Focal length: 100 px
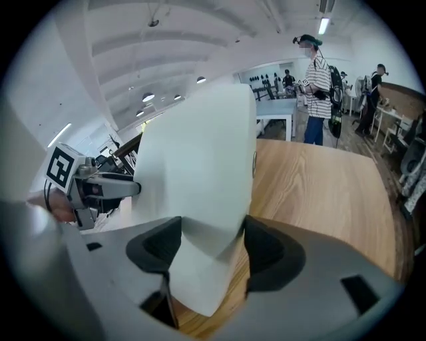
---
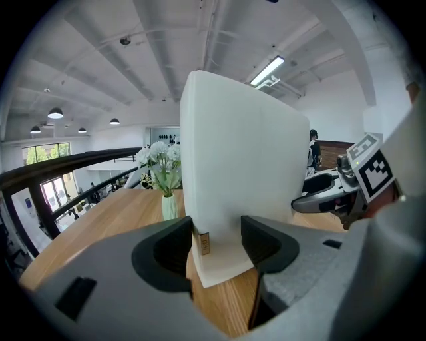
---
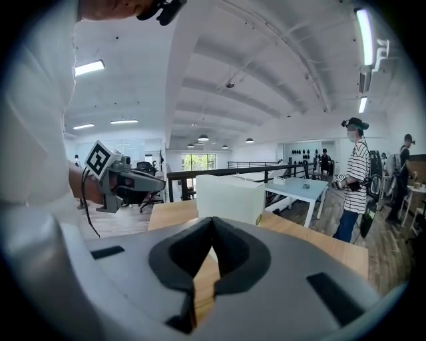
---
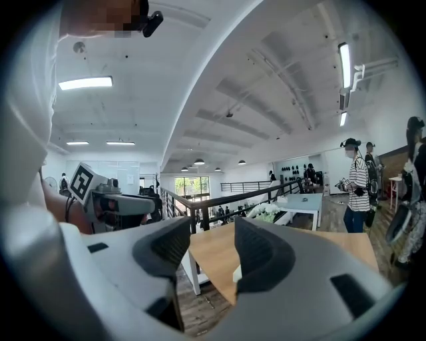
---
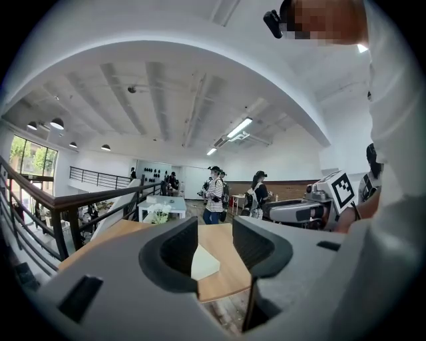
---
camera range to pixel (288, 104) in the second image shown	270 cm
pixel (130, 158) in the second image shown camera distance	506 cm
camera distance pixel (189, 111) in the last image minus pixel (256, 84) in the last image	246 cm
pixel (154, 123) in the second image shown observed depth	504 cm
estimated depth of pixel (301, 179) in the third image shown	157 cm
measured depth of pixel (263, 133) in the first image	214 cm
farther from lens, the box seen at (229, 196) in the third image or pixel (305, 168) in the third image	pixel (305, 168) in the third image
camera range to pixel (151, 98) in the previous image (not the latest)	233 cm
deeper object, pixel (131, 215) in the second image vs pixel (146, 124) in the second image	pixel (146, 124) in the second image
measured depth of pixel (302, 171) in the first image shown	27 cm
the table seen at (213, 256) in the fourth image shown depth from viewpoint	51 cm
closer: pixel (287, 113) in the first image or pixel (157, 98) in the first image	pixel (287, 113) in the first image
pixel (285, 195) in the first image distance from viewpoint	24 cm
